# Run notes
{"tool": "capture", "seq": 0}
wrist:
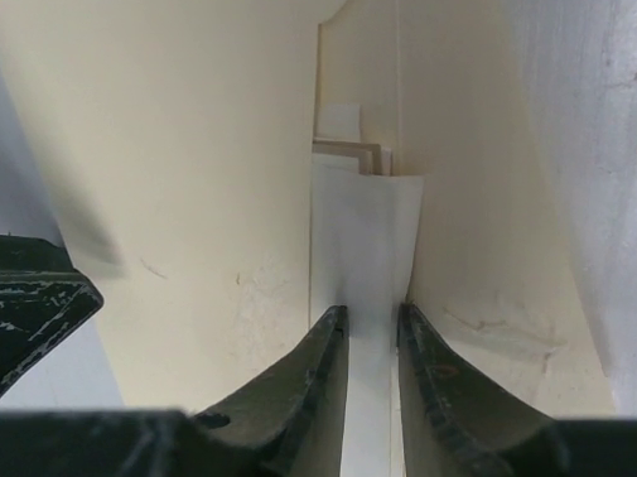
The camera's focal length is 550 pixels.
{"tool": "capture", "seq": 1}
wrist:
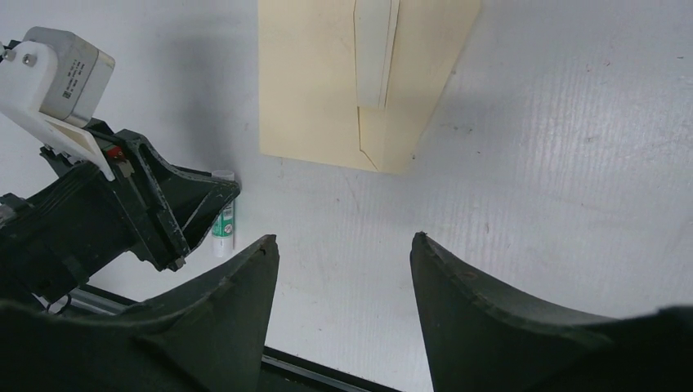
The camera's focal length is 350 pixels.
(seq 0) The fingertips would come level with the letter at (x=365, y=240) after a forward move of 0.010 m.
